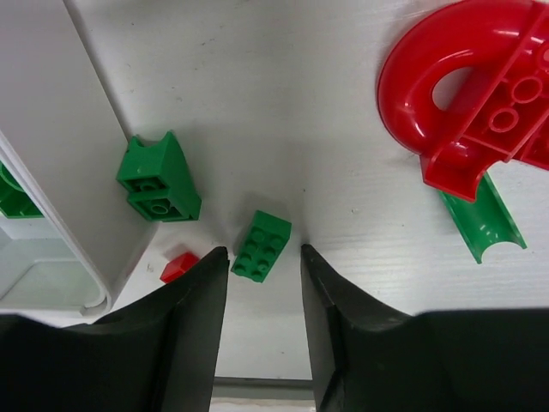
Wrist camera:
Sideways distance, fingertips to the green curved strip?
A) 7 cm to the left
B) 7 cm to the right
B) 7 cm to the right
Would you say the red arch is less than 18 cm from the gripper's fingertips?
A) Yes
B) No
A) Yes
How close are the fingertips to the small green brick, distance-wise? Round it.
1 cm.
